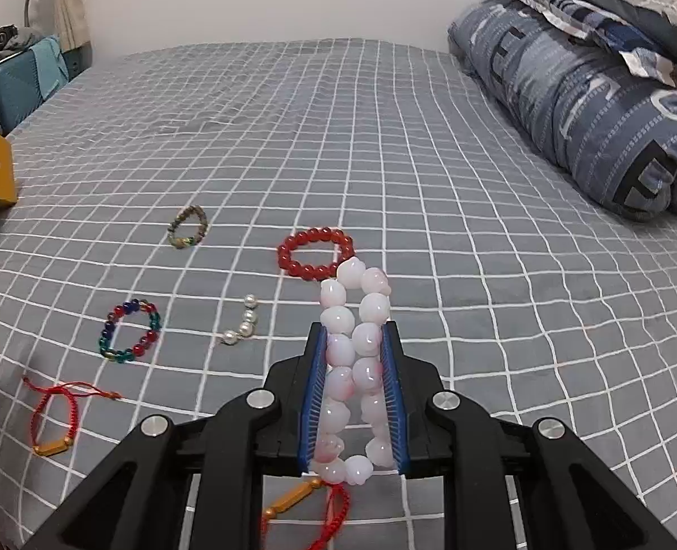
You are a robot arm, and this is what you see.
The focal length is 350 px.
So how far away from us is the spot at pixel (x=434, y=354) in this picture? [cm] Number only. 27.4
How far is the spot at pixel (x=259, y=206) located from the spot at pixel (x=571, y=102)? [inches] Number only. 20.9
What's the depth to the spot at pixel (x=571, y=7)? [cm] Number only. 40.1
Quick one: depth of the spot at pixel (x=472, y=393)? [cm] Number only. 24.8
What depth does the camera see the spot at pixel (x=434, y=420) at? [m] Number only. 0.070
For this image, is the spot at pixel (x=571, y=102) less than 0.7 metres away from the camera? Yep.
